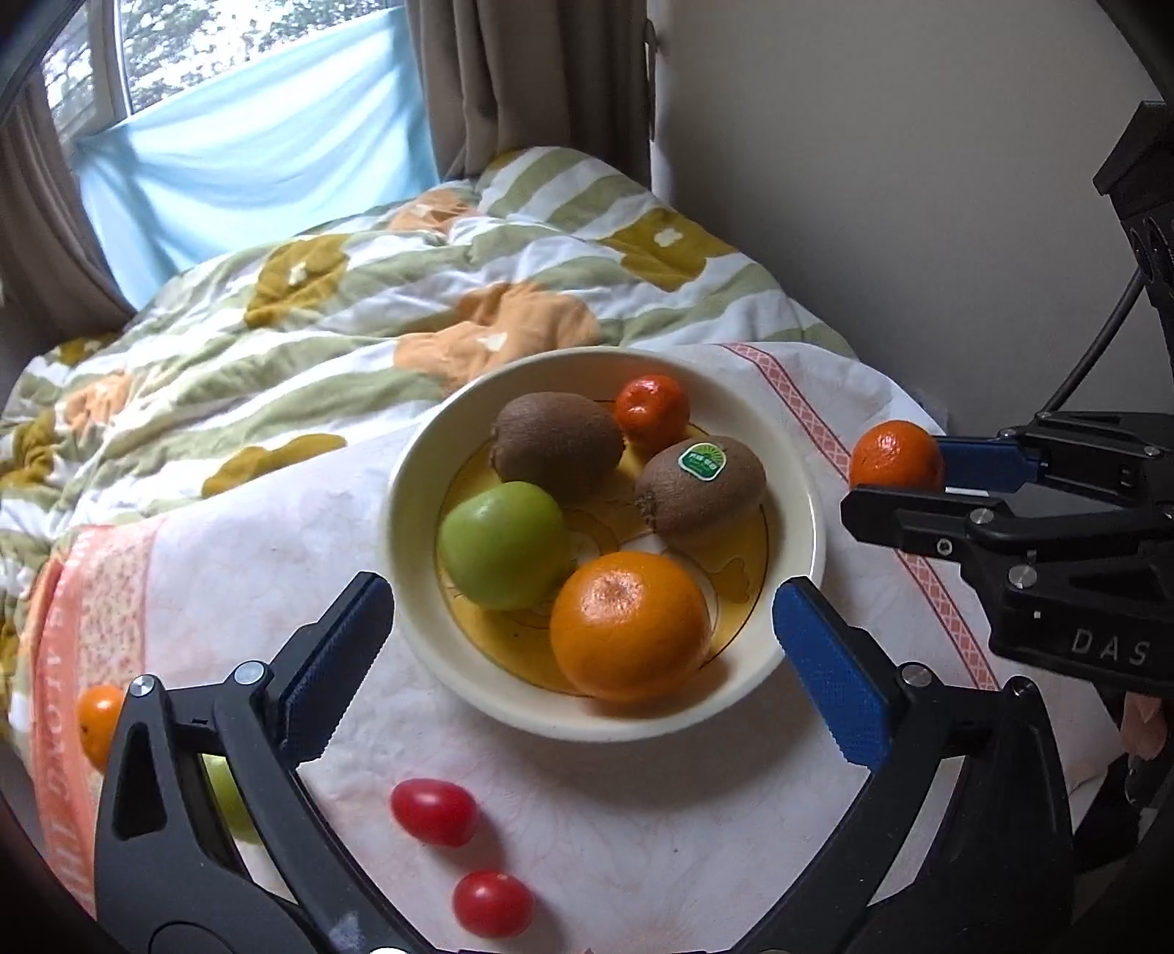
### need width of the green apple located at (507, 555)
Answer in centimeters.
~4.9 centimeters

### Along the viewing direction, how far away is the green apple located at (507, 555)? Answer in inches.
~6.3 inches

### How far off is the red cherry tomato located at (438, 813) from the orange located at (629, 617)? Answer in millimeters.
~105 millimeters

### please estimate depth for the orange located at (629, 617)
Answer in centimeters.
~13.9 centimeters

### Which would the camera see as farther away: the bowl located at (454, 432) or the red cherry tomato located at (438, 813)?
the bowl

